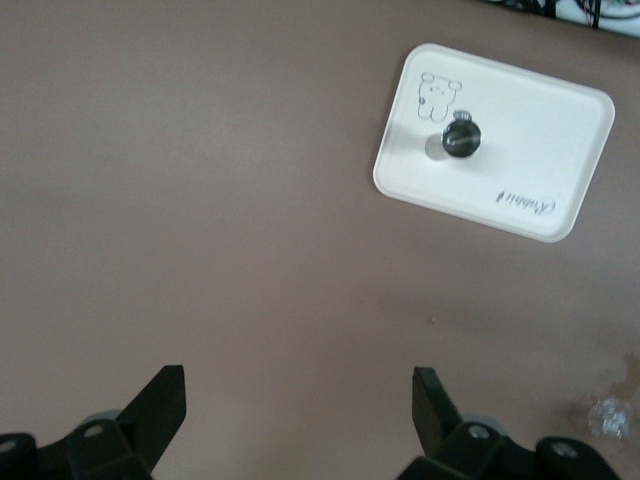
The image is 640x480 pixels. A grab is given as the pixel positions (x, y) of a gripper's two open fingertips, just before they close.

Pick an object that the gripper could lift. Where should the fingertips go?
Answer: [[446, 115], [464, 166]]

